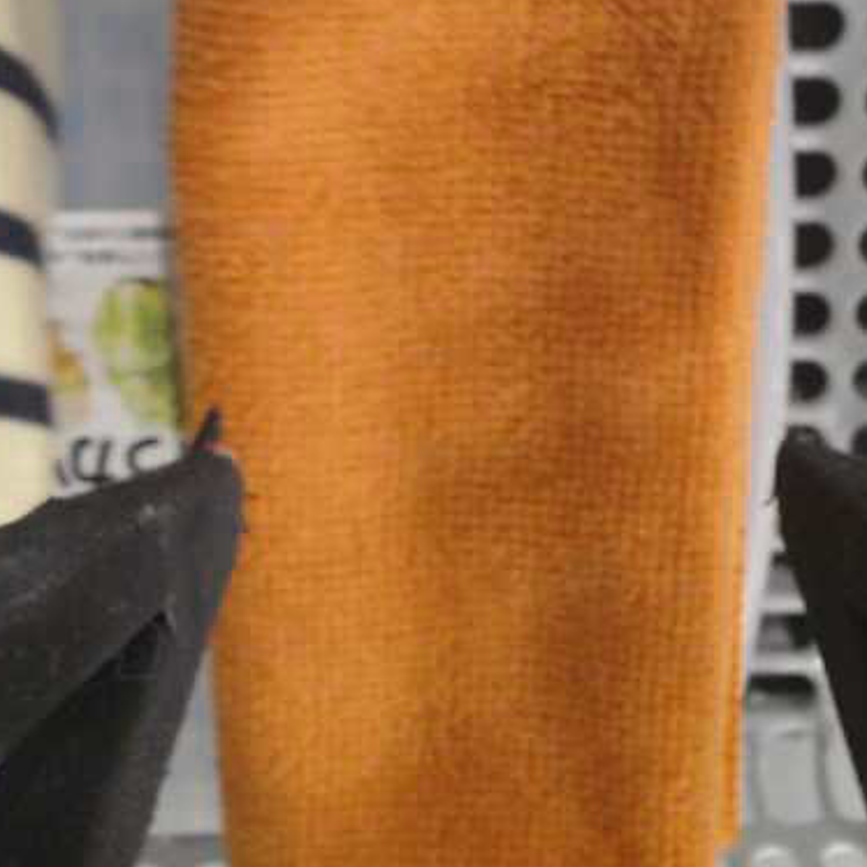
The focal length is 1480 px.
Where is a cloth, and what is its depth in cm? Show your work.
Location: (476, 399)
Opposite edges: (188, 395), (752, 395)
Size in the image = 752 - 188 = 564 px
True size ~ 6.8 cm
Distance from the camera = focal length * true size / size in the image = 1480 * 6.8 / 564 = 17.8 cm
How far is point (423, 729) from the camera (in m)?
0.191
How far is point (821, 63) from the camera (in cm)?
25.5
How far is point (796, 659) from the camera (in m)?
0.255
